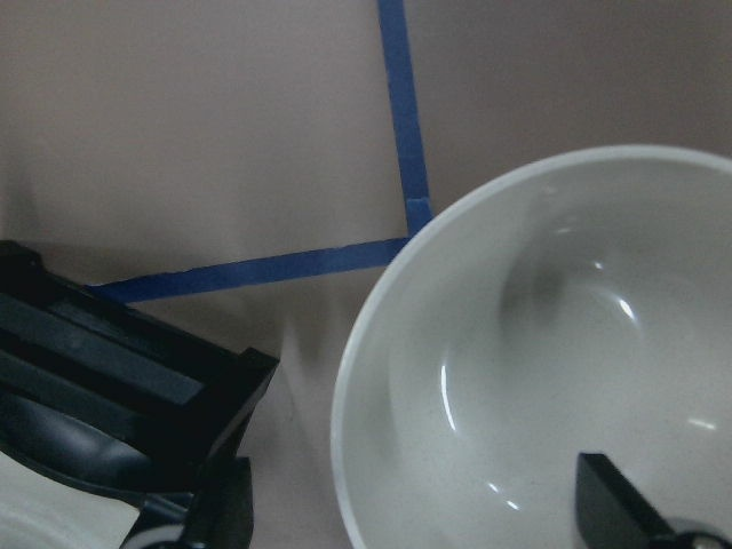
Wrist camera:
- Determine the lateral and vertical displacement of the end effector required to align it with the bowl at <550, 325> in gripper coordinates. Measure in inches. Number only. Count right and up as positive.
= (+2.2, +1.3)
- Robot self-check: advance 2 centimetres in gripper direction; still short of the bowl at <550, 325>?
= Yes.
